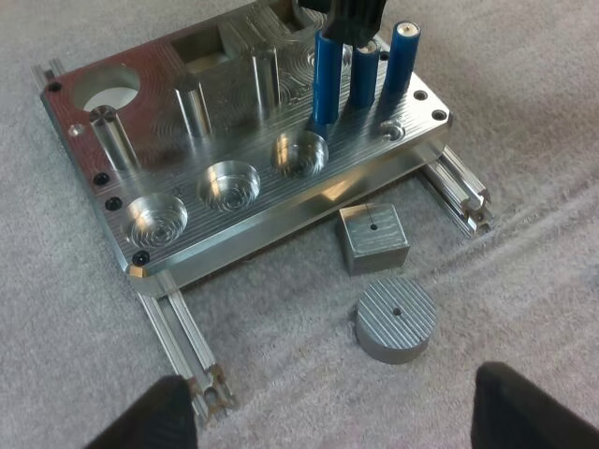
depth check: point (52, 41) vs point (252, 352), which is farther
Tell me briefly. It's point (52, 41).
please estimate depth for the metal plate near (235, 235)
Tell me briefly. I'd estimate 361 millimeters.
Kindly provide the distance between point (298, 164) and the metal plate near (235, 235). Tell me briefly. That's roughly 66 millimeters.
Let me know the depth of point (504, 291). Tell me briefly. About 394 millimeters.
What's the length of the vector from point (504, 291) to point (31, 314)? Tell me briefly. roughly 321 millimeters
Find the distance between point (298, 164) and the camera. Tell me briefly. I'd estimate 383 millimeters.
